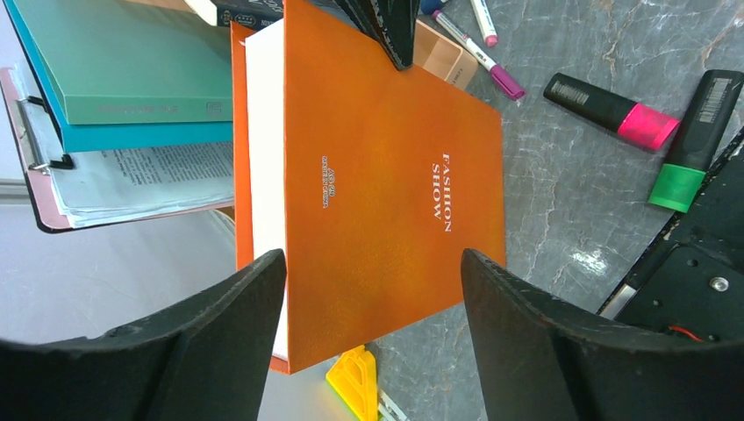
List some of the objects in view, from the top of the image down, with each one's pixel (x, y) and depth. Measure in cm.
brown cardboard box: [433, 52]; 36.5 cm
green book: [106, 61]; 29.6 cm
purple marker pen: [504, 80]; 36.9 cm
blue folder: [75, 139]; 26.3 cm
black highlighter: [688, 160]; 28.1 cm
clipboard: [48, 217]; 29.1 cm
yellow plastic object: [354, 376]; 49.1 cm

